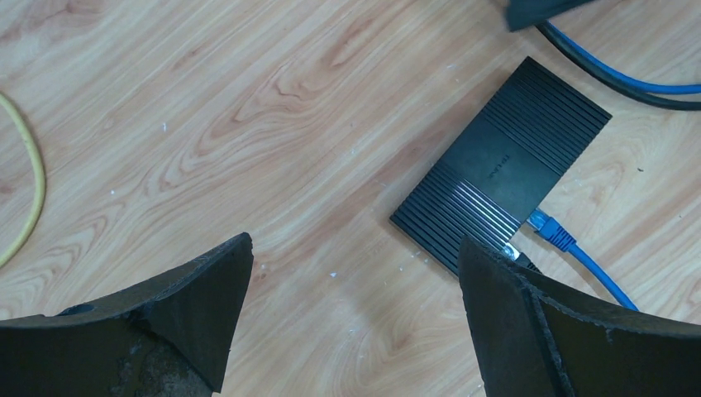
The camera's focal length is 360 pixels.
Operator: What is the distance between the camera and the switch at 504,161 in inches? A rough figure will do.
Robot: 9
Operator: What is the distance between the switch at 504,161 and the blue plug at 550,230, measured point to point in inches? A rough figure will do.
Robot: 2
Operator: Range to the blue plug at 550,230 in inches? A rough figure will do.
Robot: 9
